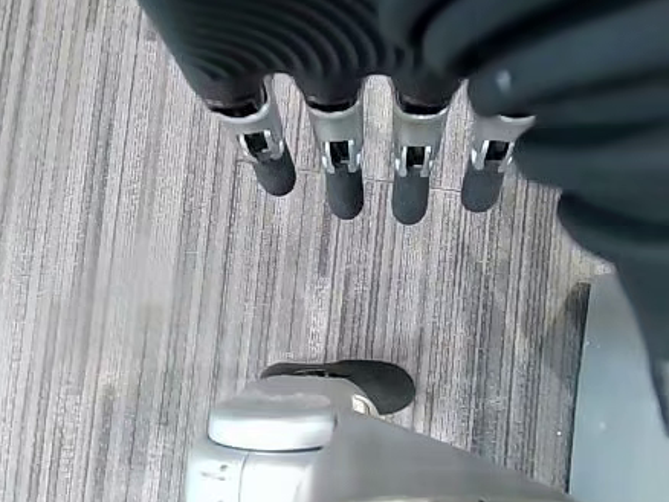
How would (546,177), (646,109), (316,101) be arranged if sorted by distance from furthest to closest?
(316,101) > (546,177) > (646,109)

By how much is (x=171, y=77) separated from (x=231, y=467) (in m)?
0.463

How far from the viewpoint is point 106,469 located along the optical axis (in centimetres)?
54.1

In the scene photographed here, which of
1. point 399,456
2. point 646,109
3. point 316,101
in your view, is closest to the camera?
point 646,109

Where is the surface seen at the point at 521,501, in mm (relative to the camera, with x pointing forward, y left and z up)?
(113, -47, -63)

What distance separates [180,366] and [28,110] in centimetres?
31.9

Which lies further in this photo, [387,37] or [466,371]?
[466,371]

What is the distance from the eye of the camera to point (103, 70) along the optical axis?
22.49 inches

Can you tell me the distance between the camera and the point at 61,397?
1.787ft

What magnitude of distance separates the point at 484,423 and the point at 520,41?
0.589 meters

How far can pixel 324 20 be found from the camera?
0.066 m

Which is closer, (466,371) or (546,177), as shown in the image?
(546,177)

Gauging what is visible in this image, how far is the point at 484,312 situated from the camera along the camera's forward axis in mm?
573

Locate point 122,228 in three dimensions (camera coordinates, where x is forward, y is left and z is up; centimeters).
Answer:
(56.0, 22.8, 2.3)

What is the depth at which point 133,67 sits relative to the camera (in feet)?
1.881

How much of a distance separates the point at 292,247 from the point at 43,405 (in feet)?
1.022

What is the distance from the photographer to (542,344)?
0.573 m

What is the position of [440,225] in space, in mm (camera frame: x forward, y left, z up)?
(578, -132, 31)

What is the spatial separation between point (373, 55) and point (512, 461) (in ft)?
1.987

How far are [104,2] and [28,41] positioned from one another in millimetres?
91

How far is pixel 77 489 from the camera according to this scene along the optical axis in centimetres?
53.9

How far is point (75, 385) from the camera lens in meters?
0.546

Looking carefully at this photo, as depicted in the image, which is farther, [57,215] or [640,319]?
[57,215]
